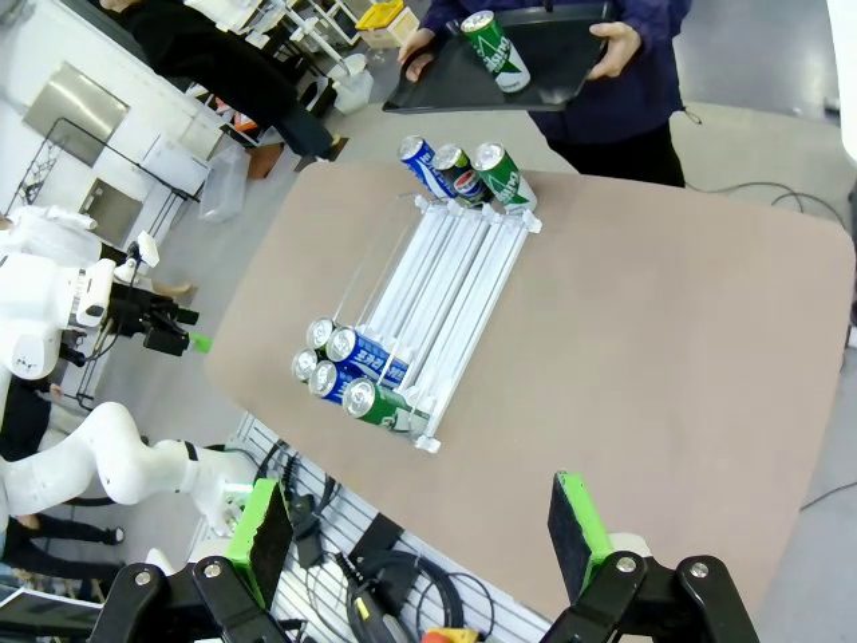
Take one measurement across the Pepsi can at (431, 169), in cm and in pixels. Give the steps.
Real size ≈ 13.1 cm
Opposite edges: (403, 139), (455, 196)
Size in pixels = √((455 − 403)² + (196 − 139)²) = 77 px
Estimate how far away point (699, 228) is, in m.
0.580
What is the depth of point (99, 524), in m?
3.079
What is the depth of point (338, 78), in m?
2.814
